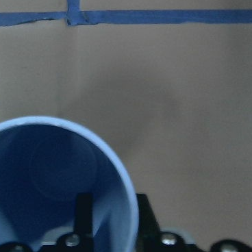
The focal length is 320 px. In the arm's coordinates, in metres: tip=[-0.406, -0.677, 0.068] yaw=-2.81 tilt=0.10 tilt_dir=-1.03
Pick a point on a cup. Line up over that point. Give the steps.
Cup: pixel (7, 197)
Going straight down, the gripper lands at: (115, 209)
Offset right in the image ≈ -0.060 m
Offset up in the image ≈ 0.002 m
Image right, in the arm's axes = (cos(yaw), sin(yaw)) = (cos(-2.81), sin(-2.81)) = (-0.946, -0.326)
Image up, in the arm's axes = (-sin(yaw), cos(yaw)) = (0.326, -0.946)
Move = offset right × image right + offset up × image up = -0.060 × (-0.946, -0.326) + 0.002 × (0.326, -0.946) = (0.057, 0.018) m
New position = tip + move = (-0.406, -0.677) + (0.057, 0.018) = (-0.349, -0.659) m
Distance to move = √(0.057² + 0.018²) = 0.060 m
Lined up before moving (within 0.02 m)? 0.060 ≥ 0.02, so no
